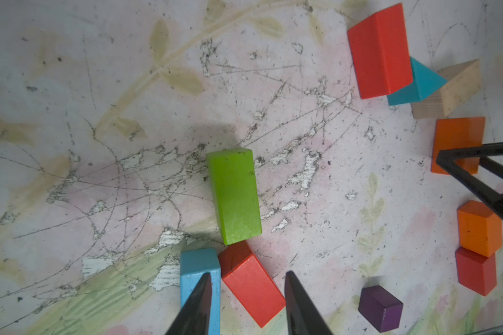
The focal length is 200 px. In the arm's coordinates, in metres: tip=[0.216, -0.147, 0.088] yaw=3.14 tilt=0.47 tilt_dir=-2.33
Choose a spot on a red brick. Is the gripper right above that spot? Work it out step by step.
Red brick: at (254, 290)
Where the gripper would land: (226, 239)
Gap right in the image ≈ 0.022 m
Gap up in the image ≈ -0.044 m
Image right, in the arm's axes = (cos(yaw), sin(yaw)) = (cos(3.14), sin(3.14)) = (-1.000, 0.002)
Image up, in the arm's axes = (-sin(yaw), cos(yaw)) = (-0.002, -1.000)
Move = gap right × image right + gap up × image up = 0.022 × (-1.000, 0.002) + (-0.044) × (-0.002, -1.000) = (-0.022, 0.044) m
Target = tip + move = (0.216, -0.147) + (-0.022, 0.044) = (0.194, -0.103) m
Length of the move = √((-0.022)² + 0.044²) = 0.049 m
Lined up (within 0.02 m)? 0.049 ≥ 0.02, so no
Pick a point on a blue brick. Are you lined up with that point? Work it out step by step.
Blue brick: at (197, 265)
Where the gripper would land: (226, 239)
Gap right in the image ≈ -0.020 m
Gap up in the image ≈ -0.020 m
Image right, in the arm's axes = (cos(yaw), sin(yaw)) = (cos(3.14), sin(3.14)) = (-1.000, 0.002)
Image up, in the arm's axes = (-sin(yaw), cos(yaw)) = (-0.002, -1.000)
Move = gap right × image right + gap up × image up = -0.020 × (-1.000, 0.002) + (-0.020) × (-0.002, -1.000) = (0.020, 0.020) m
Target = tip + move = (0.216, -0.147) + (0.020, 0.020) = (0.236, -0.127) m
Length of the move = √(0.020² + 0.020²) = 0.028 m
Lined up (within 0.02 m)? 0.028 ≥ 0.02, so no
